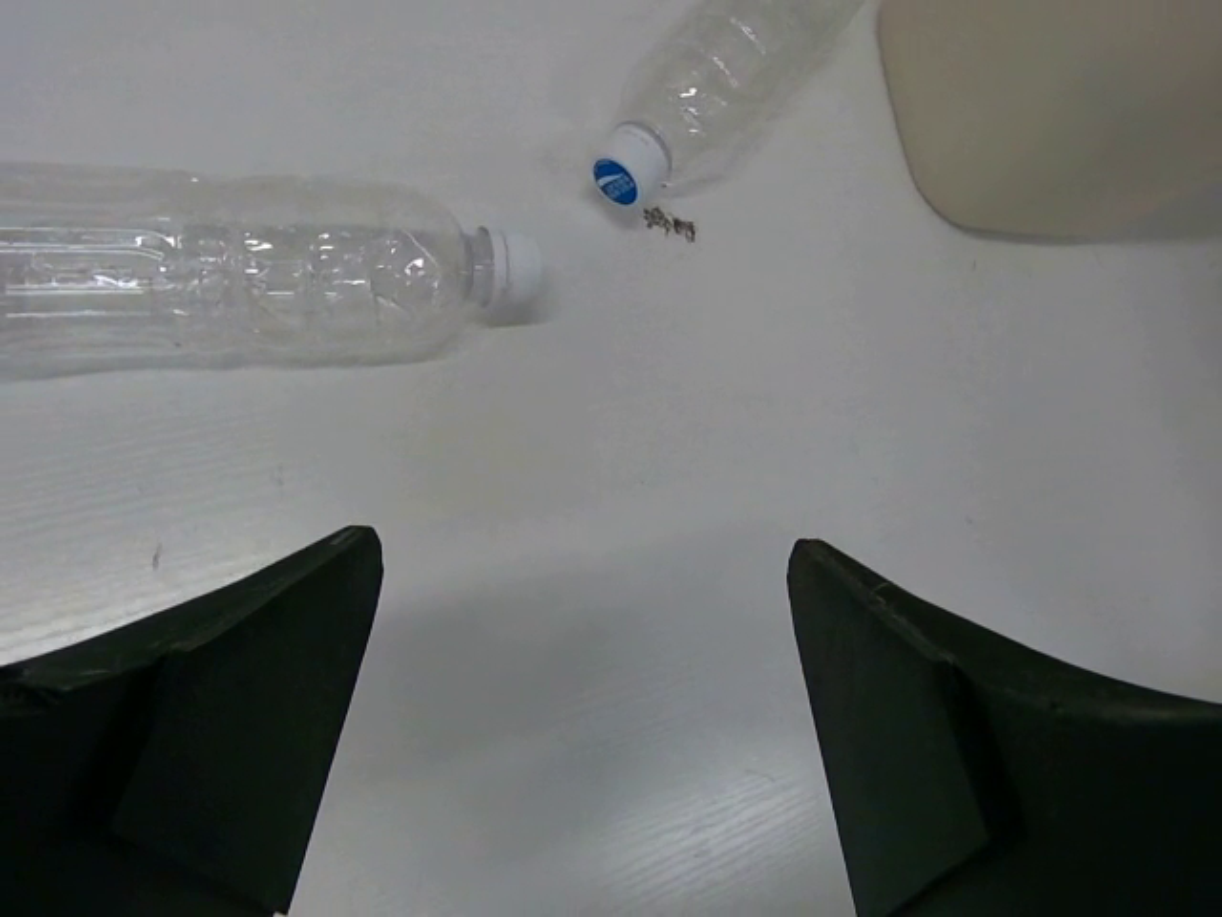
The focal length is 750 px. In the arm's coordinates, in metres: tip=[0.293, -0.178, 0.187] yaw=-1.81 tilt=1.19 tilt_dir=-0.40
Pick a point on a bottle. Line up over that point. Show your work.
Bottle: pixel (134, 268)
Going straight down, the gripper lands at: (439, 613)
Gap right in the image ≈ -0.119 m
Gap up in the image ≈ 0.107 m
Image right, in the arm's axes = (cos(yaw), sin(yaw)) = (cos(-1.81), sin(-1.81)) = (-0.237, -0.972)
Image up, in the arm's axes = (-sin(yaw), cos(yaw)) = (0.972, -0.237)
Move = gap right × image right + gap up × image up = -0.119 × (-0.237, -0.972) + 0.107 × (0.972, -0.237) = (0.132, 0.090) m
New position = tip + move = (0.293, -0.178) + (0.132, 0.090) = (0.425, -0.088) m
Distance to move = √(0.132² + 0.090²) = 0.160 m
Lined up before moving (within 0.02 m)? 0.160 ≥ 0.02, so no
